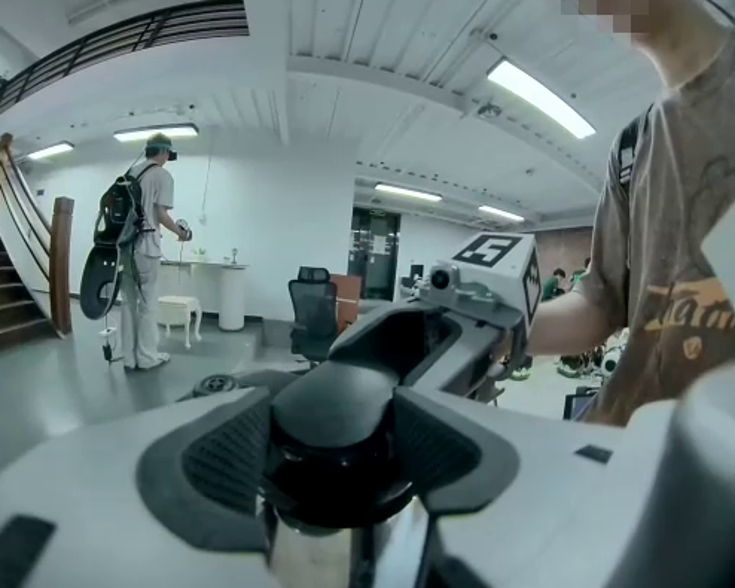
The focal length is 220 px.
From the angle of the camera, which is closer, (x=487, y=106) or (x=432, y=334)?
(x=432, y=334)

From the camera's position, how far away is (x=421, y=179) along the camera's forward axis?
149.58 inches

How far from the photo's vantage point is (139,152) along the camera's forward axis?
1717mm

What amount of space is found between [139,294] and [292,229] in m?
1.86

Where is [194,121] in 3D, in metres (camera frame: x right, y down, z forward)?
(-2.097, -2.195, 1.830)

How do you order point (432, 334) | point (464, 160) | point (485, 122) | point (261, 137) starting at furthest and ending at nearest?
point (464, 160) → point (261, 137) → point (485, 122) → point (432, 334)

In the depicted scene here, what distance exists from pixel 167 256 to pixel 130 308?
5.005 feet

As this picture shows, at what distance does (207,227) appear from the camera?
2.25 m

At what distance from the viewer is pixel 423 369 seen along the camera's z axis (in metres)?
0.13

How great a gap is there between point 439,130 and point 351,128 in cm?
107.3

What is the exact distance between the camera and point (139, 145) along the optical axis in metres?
1.69

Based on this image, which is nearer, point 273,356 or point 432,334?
point 432,334

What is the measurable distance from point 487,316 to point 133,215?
1721 millimetres

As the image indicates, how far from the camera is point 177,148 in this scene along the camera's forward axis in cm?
193.1

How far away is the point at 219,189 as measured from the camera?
2.23m

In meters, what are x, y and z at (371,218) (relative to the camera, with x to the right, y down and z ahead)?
(0.119, -1.821, 5.232)

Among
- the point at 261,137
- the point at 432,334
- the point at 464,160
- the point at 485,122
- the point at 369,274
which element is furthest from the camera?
the point at 369,274

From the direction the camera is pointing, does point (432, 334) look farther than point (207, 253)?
No

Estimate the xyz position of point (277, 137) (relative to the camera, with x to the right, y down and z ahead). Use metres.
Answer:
(-1.099, -2.027, 2.347)

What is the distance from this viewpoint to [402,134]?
248.9 centimetres

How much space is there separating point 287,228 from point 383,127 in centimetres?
172.8

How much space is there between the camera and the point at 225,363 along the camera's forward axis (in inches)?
58.59

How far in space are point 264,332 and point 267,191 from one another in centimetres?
178.8
